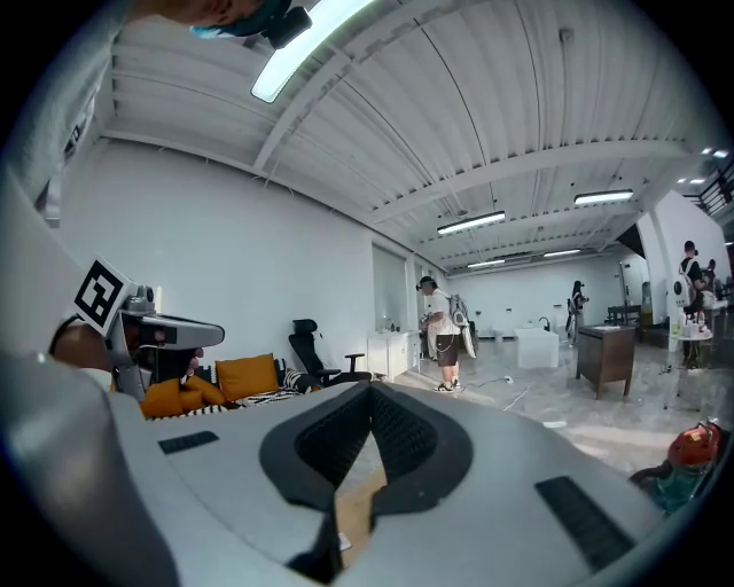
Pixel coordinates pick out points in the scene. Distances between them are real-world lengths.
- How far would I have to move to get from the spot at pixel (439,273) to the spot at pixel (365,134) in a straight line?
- 15.8 feet
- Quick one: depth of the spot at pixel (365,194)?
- 8.0 feet
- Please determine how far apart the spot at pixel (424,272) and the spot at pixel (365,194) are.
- 11.0 feet
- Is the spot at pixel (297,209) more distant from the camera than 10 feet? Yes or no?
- no
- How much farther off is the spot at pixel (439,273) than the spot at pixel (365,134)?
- 13.4 feet
